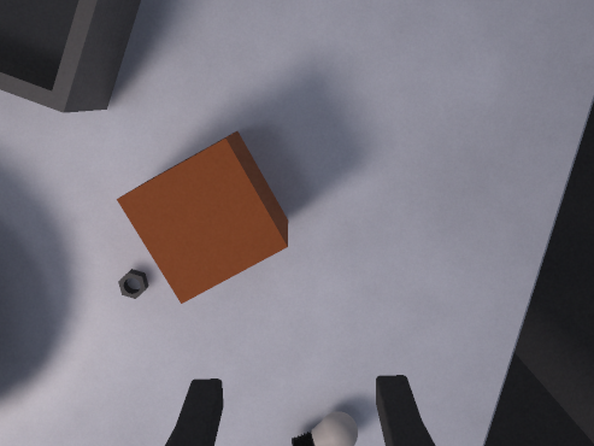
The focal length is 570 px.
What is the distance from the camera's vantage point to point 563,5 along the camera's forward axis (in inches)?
10.87

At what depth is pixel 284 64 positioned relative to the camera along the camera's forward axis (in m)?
0.281

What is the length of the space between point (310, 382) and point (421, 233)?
103mm

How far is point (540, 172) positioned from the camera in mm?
295

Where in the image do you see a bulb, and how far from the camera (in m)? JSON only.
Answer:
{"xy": [328, 436], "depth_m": 0.305}

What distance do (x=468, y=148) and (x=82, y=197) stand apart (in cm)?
20.1

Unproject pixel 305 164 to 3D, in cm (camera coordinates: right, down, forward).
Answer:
(0.4, -3.0, 29.2)

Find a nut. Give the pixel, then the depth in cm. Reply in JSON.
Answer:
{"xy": [130, 291], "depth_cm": 30.2}

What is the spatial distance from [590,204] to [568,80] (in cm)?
93.0

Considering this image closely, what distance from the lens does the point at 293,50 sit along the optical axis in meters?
0.280

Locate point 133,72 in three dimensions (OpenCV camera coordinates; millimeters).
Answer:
(-82, -75, 281)

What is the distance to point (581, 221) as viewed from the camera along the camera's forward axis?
43.80 inches

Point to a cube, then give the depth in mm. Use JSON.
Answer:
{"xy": [207, 217], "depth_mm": 243}

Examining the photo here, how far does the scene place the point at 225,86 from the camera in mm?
283

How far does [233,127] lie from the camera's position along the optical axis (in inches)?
11.32

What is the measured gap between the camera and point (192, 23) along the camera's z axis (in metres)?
0.276

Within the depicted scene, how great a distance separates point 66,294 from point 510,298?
0.238 metres
